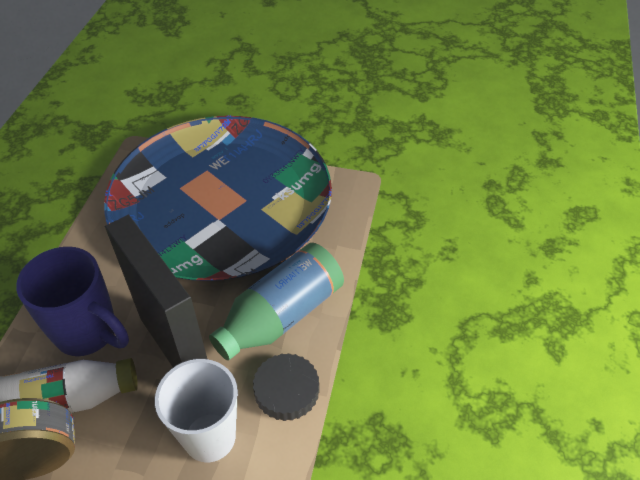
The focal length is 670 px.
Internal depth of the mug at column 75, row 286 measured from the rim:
9cm
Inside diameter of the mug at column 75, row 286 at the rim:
7cm
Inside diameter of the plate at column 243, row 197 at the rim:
26cm
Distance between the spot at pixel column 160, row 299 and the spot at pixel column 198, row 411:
14cm
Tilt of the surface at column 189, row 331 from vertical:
0°
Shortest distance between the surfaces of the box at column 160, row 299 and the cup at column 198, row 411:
1cm
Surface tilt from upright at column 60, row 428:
25°
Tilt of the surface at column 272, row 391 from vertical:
90°
